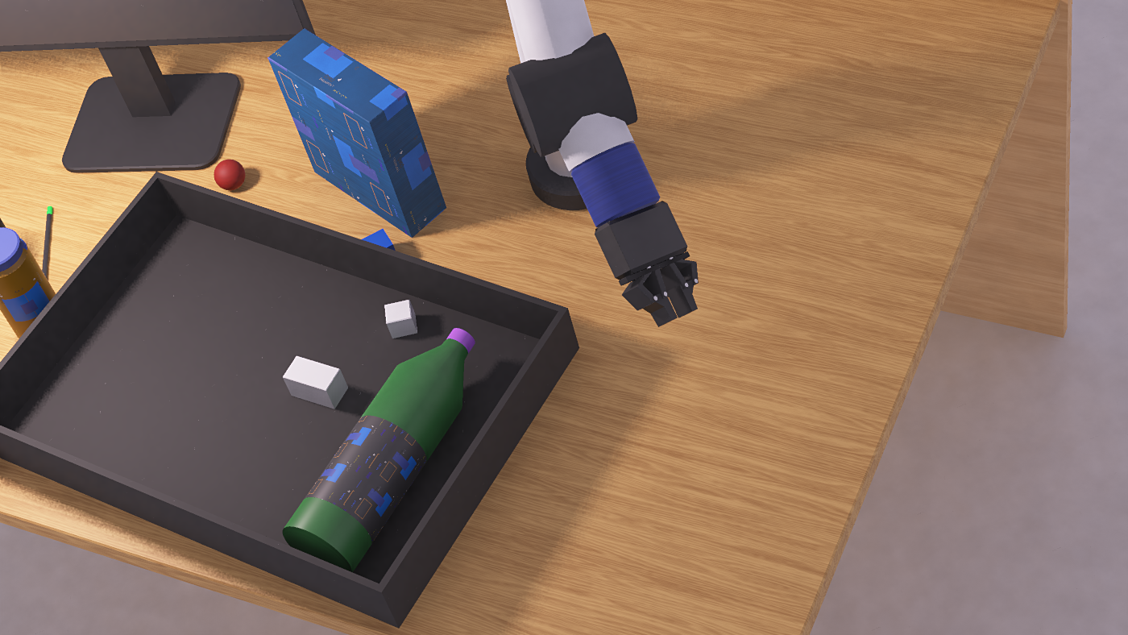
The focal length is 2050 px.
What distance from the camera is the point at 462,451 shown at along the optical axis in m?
2.299

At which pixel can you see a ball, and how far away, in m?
(229, 174), 2.594 m

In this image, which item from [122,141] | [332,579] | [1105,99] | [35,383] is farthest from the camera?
[1105,99]

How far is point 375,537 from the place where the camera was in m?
2.210

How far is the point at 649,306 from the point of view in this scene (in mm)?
2071

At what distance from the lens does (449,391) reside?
2271 millimetres

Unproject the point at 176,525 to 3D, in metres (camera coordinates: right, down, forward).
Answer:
(-0.431, 0.231, 2.281)

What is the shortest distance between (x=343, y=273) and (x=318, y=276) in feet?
0.103

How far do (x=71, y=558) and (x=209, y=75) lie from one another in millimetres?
872

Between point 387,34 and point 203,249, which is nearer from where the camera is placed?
point 203,249

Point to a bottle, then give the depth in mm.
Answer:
(382, 456), 2212 mm

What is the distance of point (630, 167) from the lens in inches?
81.28

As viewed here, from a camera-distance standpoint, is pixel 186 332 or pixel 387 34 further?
pixel 387 34

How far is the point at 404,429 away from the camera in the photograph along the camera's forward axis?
2232mm

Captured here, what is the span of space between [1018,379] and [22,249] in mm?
1480

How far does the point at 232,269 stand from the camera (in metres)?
2.535

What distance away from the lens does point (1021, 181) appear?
9.398ft

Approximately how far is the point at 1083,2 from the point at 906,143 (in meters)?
1.209

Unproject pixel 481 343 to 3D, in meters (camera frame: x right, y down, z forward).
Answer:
(-0.096, 0.031, 2.390)
